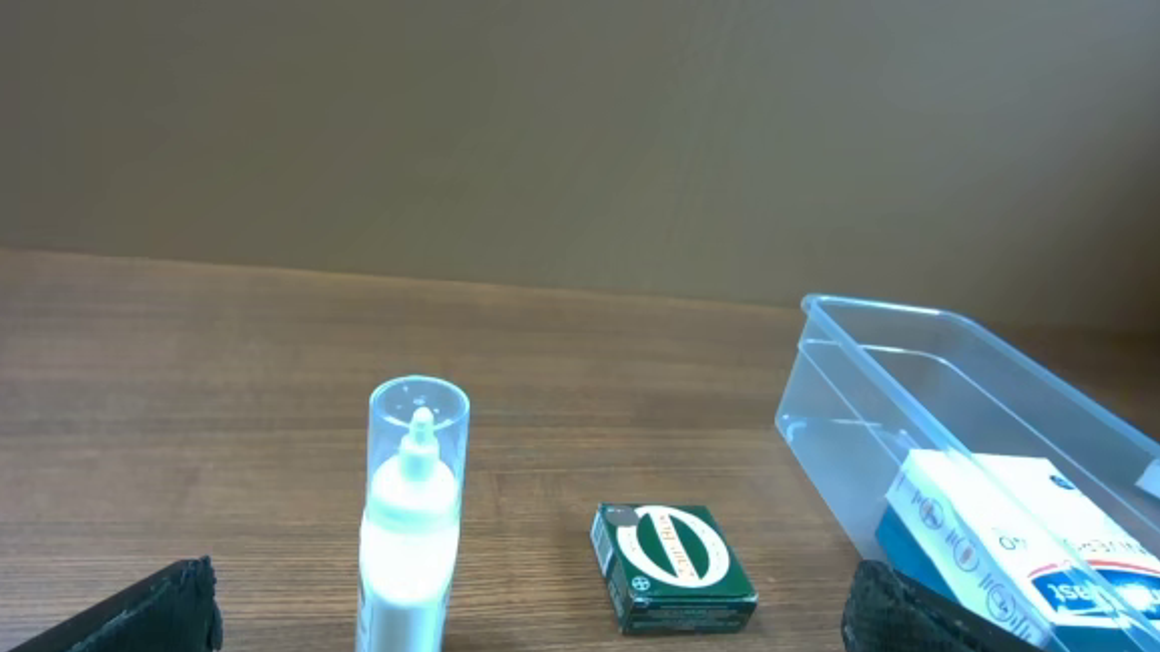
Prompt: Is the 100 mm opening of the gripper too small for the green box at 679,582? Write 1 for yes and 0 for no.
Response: 0

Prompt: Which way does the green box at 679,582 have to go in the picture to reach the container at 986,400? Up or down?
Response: up

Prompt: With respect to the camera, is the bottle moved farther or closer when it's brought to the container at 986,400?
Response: farther

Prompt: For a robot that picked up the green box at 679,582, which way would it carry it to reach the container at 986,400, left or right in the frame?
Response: right

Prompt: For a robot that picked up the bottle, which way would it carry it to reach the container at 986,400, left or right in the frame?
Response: right

